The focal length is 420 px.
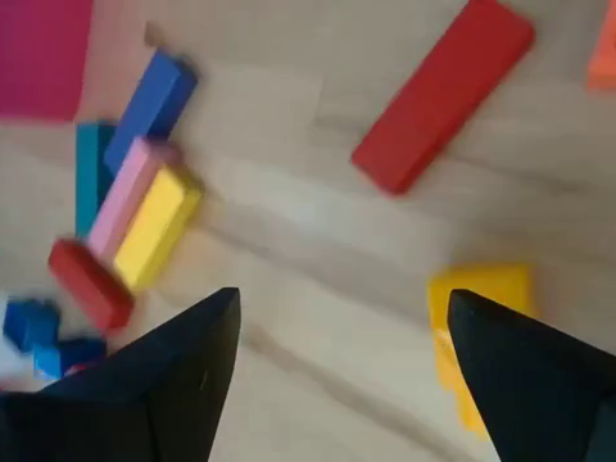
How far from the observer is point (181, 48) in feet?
0.793

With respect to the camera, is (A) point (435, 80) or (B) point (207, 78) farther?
(B) point (207, 78)

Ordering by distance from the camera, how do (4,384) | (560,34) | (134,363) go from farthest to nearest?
(4,384) > (560,34) > (134,363)

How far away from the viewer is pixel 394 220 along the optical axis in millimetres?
178

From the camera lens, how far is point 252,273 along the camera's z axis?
0.721 ft

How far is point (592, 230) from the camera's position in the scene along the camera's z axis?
141mm

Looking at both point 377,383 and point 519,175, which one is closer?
point 519,175

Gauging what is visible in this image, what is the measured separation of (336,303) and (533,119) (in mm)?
110

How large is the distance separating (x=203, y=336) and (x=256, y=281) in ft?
0.470

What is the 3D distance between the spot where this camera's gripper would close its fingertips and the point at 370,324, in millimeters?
81

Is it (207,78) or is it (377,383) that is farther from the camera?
(207,78)

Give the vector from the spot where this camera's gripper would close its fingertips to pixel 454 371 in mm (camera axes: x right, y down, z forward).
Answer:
(38, 27, 29)

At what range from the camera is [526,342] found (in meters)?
0.076

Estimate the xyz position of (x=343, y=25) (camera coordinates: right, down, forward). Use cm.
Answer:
(1.6, -9.3, 18.8)

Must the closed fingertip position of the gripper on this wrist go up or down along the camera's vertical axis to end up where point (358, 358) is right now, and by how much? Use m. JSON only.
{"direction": "down", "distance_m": 0.038}

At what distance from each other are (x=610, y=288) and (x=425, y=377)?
7.7 cm

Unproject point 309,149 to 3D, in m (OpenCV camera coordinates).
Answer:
(0.001, -0.039, 0.199)

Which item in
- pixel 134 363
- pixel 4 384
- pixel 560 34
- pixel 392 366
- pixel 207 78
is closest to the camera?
pixel 134 363

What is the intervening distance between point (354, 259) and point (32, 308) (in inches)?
10.06

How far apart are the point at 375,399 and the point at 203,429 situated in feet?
0.410

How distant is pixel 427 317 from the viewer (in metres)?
0.172

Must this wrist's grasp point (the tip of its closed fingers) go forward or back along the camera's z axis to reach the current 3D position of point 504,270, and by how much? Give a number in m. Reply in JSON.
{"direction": "forward", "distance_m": 0.026}

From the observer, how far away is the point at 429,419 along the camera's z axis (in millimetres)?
173

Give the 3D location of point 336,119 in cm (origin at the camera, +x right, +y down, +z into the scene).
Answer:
(1.3, -5.1, 19.1)

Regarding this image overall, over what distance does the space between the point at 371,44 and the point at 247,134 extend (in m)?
0.077

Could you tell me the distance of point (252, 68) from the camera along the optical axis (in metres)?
0.216

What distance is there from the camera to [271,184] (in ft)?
0.694
